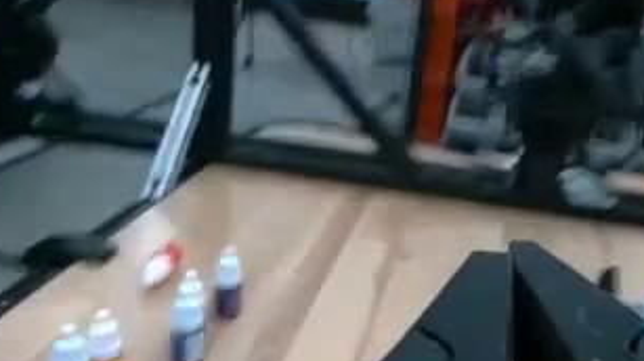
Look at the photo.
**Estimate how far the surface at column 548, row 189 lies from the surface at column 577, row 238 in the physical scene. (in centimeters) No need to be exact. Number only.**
7

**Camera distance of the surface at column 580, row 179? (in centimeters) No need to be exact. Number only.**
69

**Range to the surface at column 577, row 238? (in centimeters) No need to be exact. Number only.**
64

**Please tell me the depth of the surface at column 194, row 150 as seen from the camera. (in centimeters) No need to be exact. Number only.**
74

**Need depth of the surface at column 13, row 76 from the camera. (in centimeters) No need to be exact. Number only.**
80

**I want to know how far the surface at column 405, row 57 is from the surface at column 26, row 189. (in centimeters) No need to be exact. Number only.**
150

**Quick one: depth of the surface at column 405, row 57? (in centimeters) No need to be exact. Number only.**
269

